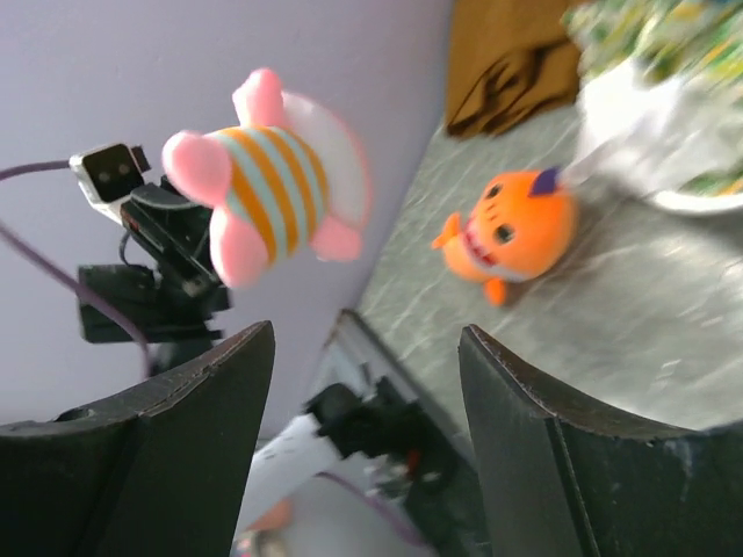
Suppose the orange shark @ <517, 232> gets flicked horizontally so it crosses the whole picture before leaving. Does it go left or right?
Left
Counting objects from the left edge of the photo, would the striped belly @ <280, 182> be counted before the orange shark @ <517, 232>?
Yes
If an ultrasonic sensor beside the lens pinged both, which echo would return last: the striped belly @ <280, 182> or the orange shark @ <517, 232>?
The orange shark
